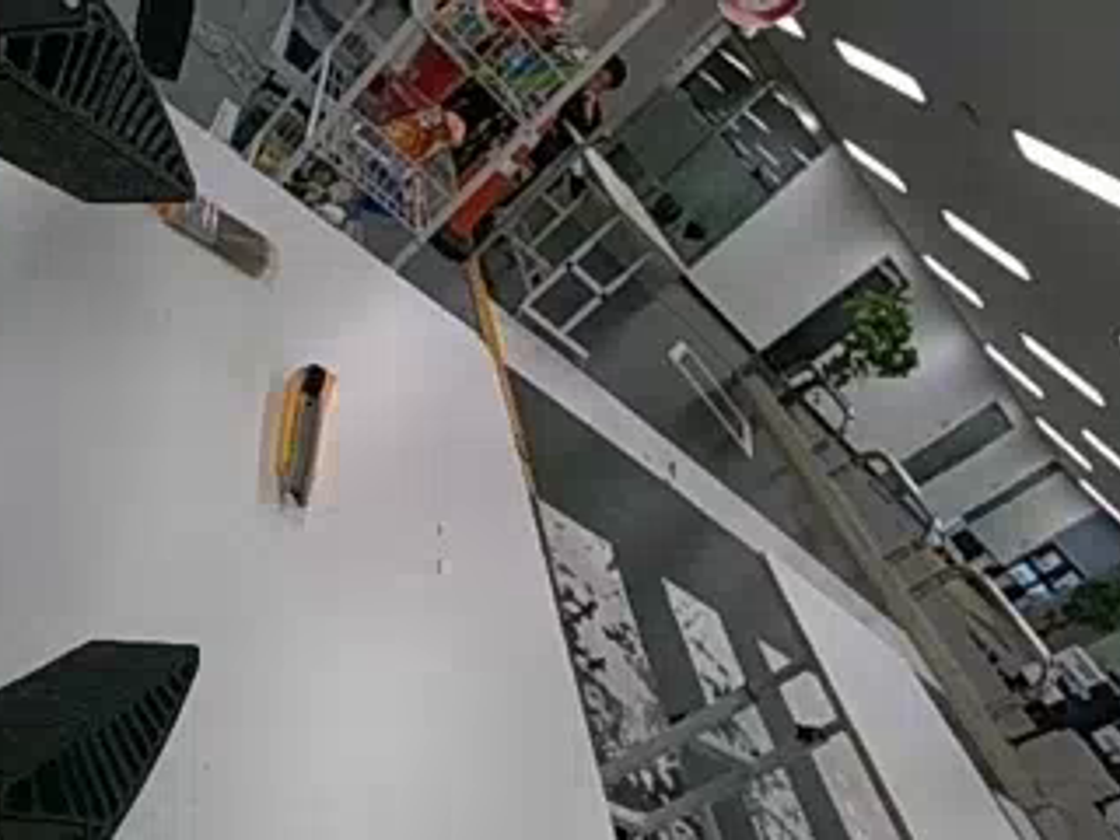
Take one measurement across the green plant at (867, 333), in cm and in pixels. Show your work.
Physical size ≈ 74.0 cm
Edges: (862, 296), (873, 376)
Size in pixels = √((873 − 862)² + (376 − 296)²) = 81 px
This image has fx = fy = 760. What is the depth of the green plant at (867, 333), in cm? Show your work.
Distance from the camera = focal length × physical size / size in pixels = 760 × 74.0 / 81 = 694.3 cm
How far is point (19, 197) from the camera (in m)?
0.492
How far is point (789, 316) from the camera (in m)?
7.108
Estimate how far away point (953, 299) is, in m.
6.825
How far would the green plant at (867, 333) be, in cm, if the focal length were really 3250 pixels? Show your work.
Distance from the camera = focal length × physical size / size in pixels = 3250 × 74.0 / 81 = 2969.1 cm
